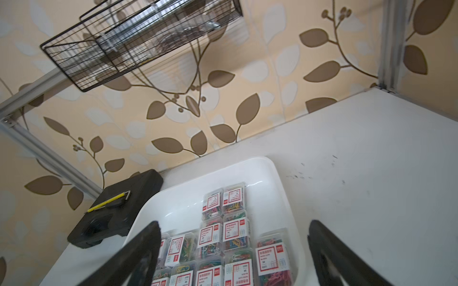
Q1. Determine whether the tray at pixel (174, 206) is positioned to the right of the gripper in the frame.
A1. No

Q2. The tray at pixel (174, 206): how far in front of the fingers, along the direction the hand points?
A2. Along the gripper's pointing direction, the tray at pixel (174, 206) lies ahead of the fingertips by 26.1 cm.

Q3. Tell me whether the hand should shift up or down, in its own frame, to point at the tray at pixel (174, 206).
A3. To aim directly at the tray at pixel (174, 206), the end effector must shift, in its own frame, down.

